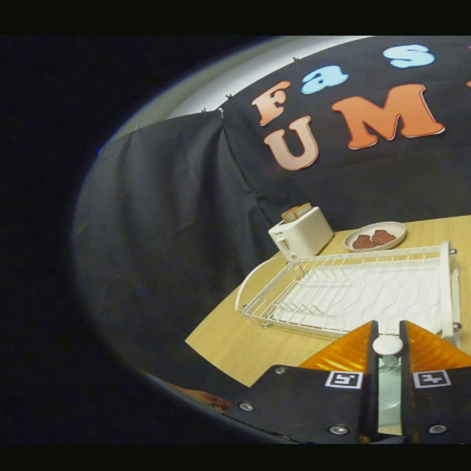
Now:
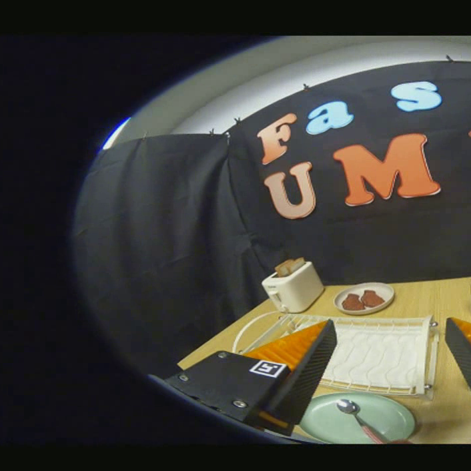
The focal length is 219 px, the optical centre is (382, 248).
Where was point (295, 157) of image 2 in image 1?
[293, 114]
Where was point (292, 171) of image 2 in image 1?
[291, 126]
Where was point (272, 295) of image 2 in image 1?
[279, 242]
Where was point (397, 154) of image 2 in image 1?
[397, 101]
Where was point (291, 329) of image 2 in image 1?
[300, 275]
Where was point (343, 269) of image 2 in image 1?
[353, 215]
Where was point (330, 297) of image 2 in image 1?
[340, 241]
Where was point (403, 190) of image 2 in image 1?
[407, 131]
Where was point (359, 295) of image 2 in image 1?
[369, 235]
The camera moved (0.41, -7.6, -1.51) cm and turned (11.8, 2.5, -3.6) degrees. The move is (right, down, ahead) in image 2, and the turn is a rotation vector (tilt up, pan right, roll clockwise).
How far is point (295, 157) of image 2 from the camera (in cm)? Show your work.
Same point in image 1: (293, 114)
Lens distortion: too large to triangulate
Estimated depth ≈ 76.9 cm
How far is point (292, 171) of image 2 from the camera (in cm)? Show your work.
Same point in image 1: (291, 126)
Lens distortion: too large to triangulate
Estimated depth ≈ 79.3 cm
